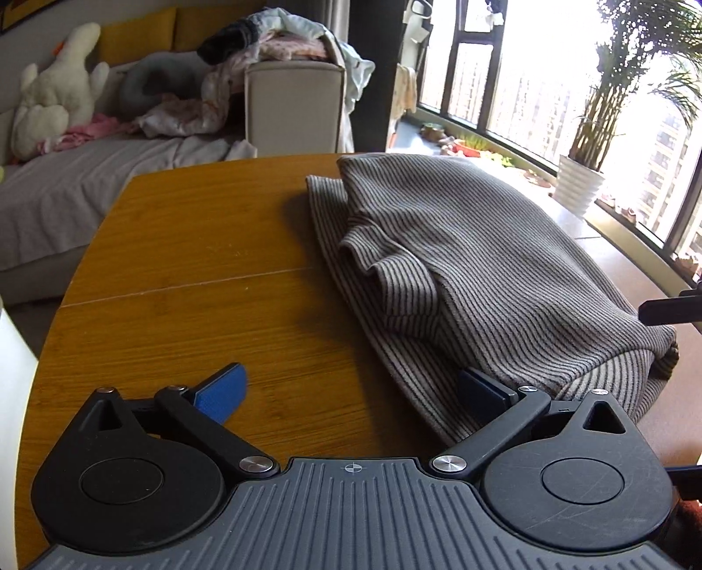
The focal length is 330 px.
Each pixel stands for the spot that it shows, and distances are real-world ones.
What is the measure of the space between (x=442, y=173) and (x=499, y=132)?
294.1 cm

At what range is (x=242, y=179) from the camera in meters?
0.360

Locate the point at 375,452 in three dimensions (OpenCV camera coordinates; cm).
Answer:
(1.1, 7.4, 13.8)

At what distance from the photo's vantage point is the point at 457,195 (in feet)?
0.871

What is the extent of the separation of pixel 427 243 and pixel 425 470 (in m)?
0.175

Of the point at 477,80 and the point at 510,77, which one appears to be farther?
the point at 477,80

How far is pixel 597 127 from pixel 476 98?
1.731m

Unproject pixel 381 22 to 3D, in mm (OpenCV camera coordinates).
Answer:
(120, -1098, 1006)

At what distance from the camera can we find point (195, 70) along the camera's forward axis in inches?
37.59

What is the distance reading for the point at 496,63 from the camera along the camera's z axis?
225.3 centimetres

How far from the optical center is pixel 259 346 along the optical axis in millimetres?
180

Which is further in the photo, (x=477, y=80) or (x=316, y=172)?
(x=477, y=80)

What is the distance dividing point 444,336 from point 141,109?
4.429 feet

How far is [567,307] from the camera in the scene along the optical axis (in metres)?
0.166

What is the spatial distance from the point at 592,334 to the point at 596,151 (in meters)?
1.931

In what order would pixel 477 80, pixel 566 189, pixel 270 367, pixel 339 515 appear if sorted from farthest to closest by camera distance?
1. pixel 477 80
2. pixel 566 189
3. pixel 270 367
4. pixel 339 515

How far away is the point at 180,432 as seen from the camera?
73 mm

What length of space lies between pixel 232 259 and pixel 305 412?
0.139 metres

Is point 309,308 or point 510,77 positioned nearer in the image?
point 309,308

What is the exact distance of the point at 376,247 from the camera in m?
0.222

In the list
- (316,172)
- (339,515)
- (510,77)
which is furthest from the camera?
(510,77)

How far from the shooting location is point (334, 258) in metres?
0.233

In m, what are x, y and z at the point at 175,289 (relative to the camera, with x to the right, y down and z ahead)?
(-0.124, -0.001, 0.208)
